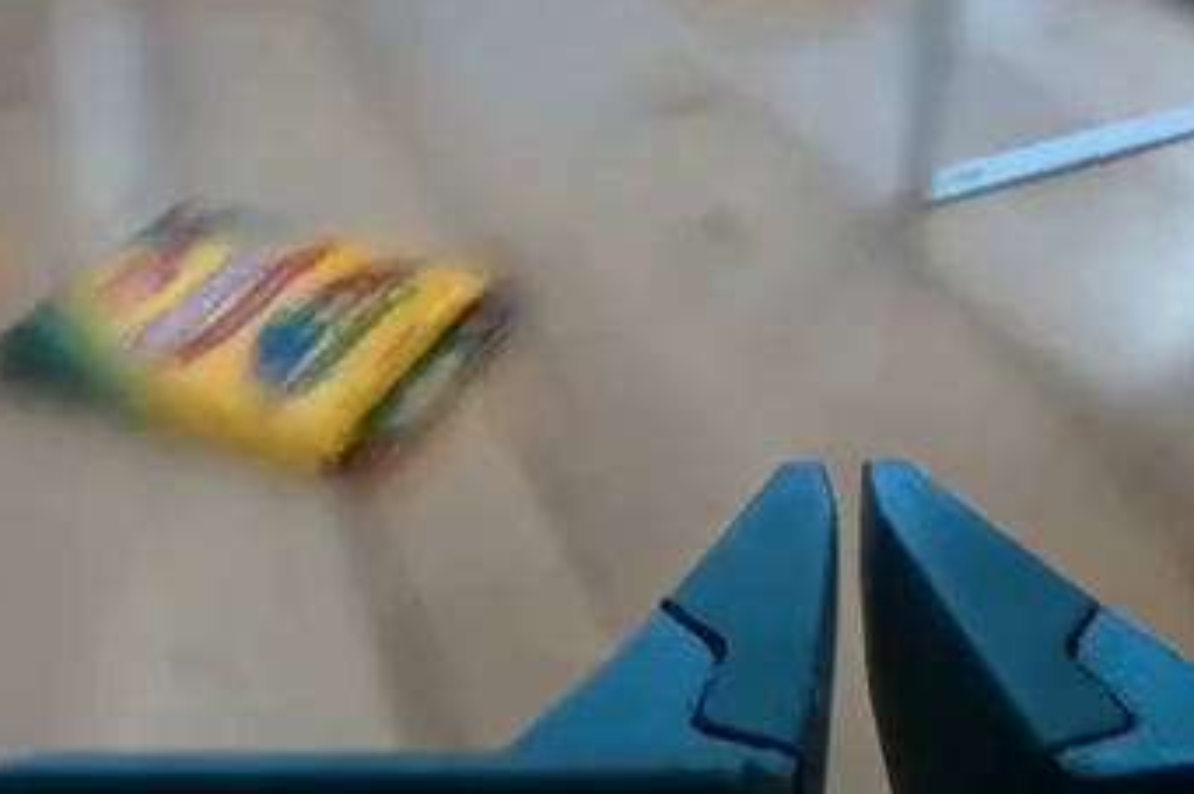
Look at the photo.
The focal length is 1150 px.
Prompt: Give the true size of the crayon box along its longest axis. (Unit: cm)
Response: 11.1

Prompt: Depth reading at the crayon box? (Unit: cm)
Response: 27.9

